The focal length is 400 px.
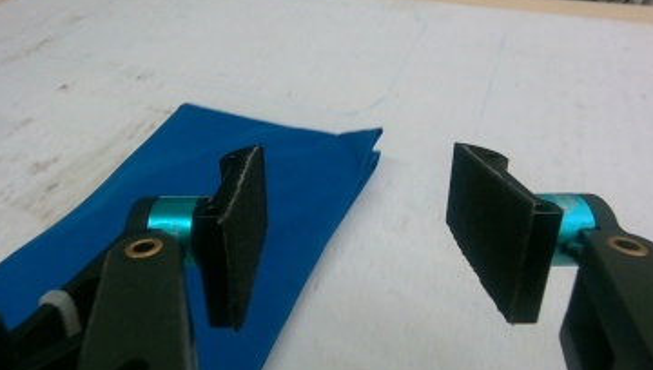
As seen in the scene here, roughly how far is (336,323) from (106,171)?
20.3 cm

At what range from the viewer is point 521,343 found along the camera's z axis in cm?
17.6

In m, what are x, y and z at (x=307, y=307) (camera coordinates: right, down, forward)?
(-0.010, 0.061, 0.197)

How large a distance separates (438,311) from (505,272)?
11.4 centimetres

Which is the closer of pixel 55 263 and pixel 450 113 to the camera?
pixel 55 263

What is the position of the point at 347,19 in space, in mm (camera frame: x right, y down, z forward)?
(21, -170, 399)

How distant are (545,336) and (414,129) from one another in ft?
0.492

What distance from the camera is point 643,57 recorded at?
1.005ft

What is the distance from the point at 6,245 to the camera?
0.243m

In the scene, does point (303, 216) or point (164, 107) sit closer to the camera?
point (303, 216)

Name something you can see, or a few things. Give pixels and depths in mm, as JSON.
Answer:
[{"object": "cloth", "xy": [162, 169], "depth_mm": 264}]

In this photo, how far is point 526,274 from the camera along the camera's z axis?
7.9 centimetres

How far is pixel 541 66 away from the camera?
0.311 m

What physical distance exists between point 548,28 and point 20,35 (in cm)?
58.2

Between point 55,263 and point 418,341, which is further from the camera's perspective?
point 55,263

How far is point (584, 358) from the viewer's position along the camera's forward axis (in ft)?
0.228

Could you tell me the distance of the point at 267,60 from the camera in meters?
0.361

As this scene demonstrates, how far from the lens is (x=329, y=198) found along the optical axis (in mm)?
236
